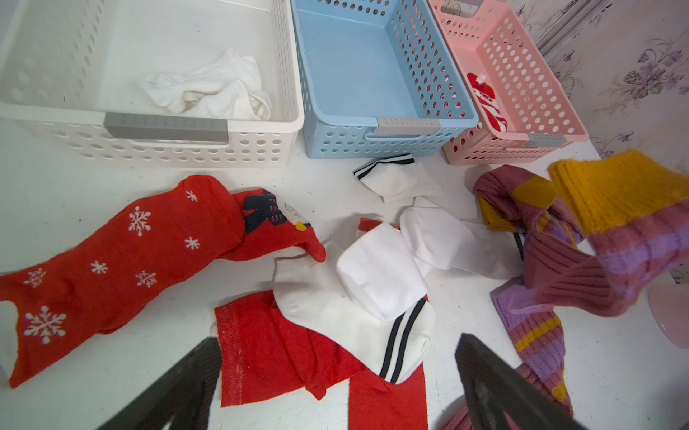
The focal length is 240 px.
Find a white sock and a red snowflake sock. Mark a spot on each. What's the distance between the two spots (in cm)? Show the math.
White sock: pixel (317, 305), depth ~ 22.9 cm
Red snowflake sock: pixel (77, 296), depth ~ 18.7 cm
Offset across the image ~ 18.3 cm
Depth offset = 22.9 - 18.7 = 4.2 cm
Distance = sqrt(offset across the image**2 + depth offset**2) = sqrt(18.3**2 + 4.2**2) = 18.8 cm
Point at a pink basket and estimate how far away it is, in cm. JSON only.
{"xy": [491, 47], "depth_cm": 49.0}
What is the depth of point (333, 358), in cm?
22.5
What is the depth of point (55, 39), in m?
0.207
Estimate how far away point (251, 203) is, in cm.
24.3
